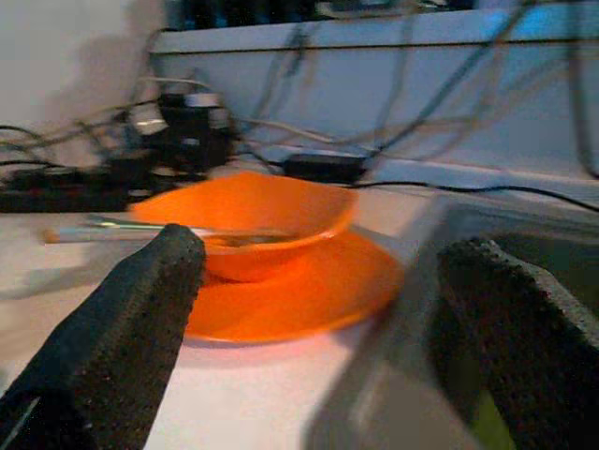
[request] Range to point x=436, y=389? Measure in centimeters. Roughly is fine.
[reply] 22 cm
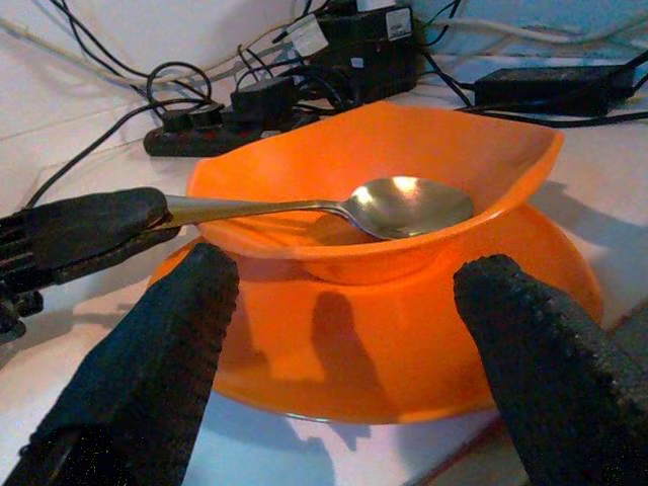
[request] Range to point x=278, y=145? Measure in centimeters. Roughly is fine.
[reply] 29 cm
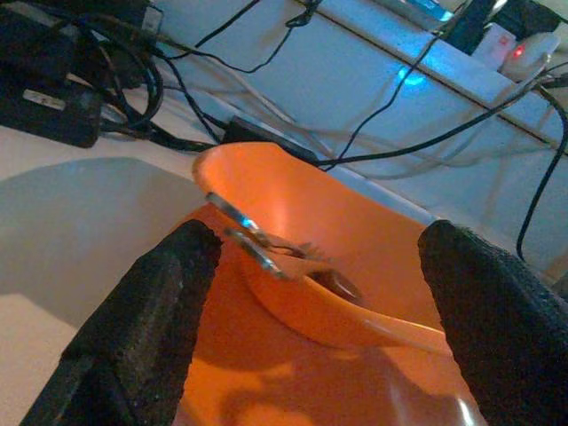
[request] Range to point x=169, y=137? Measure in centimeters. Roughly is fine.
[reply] 35 cm
